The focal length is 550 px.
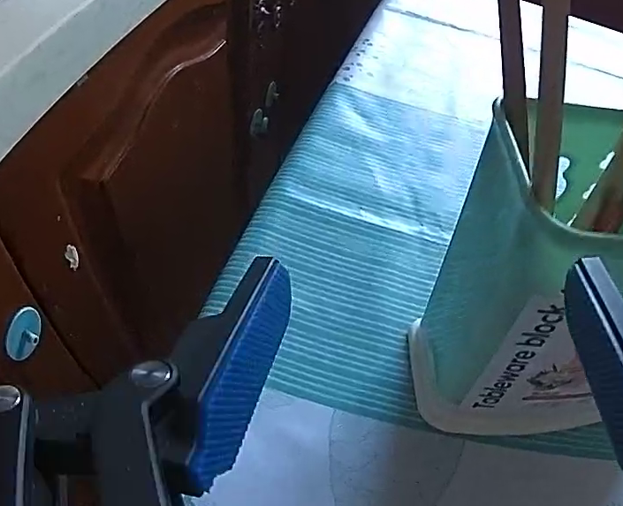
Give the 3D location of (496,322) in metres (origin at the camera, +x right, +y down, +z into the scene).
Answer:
(0.057, 0.024, 0.165)

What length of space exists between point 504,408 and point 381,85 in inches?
9.99

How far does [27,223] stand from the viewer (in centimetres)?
29.3

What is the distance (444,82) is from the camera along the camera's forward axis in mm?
389

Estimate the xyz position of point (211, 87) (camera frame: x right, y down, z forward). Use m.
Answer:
(-0.101, -0.155, 0.507)

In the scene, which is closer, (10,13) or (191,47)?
(10,13)

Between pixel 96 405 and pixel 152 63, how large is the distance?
0.356 m

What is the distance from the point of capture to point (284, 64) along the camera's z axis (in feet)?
2.271

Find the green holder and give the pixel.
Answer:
(599,245)

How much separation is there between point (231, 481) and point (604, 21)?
0.940m

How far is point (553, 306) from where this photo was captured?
14.9 centimetres

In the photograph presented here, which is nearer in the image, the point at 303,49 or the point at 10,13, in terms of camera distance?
the point at 10,13

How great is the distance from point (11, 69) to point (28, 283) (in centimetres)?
13.8

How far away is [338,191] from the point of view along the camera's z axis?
315mm

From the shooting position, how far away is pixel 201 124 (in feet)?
1.683

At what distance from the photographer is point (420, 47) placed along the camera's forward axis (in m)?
0.419

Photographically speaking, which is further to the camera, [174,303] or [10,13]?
[174,303]

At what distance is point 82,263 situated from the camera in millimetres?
372
